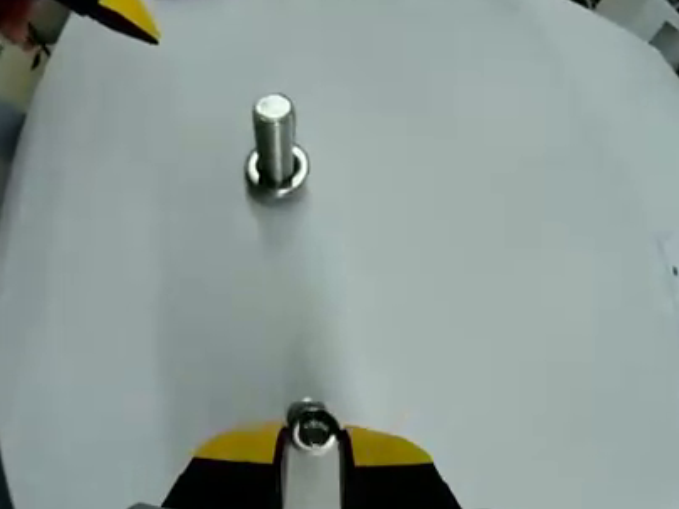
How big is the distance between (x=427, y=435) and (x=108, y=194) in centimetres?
24.1

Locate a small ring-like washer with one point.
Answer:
[313,429]

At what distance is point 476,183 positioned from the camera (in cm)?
22.9

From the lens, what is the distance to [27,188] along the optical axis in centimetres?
18.7

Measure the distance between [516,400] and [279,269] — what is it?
0.160 m

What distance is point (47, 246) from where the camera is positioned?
0.576 feet

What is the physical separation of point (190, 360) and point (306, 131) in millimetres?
158

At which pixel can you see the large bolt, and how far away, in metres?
(276, 141), 0.158 metres

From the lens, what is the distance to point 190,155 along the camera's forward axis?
0.209 m

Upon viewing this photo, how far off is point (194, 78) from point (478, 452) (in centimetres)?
31.8

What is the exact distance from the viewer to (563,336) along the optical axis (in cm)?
19.9

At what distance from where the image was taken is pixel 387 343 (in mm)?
184

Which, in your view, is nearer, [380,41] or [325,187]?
[325,187]

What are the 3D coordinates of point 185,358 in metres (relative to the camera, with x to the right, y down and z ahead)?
(-0.079, 0.054, 0.167)

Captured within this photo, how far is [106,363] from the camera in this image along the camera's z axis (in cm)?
15.9

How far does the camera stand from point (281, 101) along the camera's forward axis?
0.484 feet

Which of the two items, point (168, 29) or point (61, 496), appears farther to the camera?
point (168, 29)

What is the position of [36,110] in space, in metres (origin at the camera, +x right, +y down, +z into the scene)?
(-0.264, -0.137, 0.212)
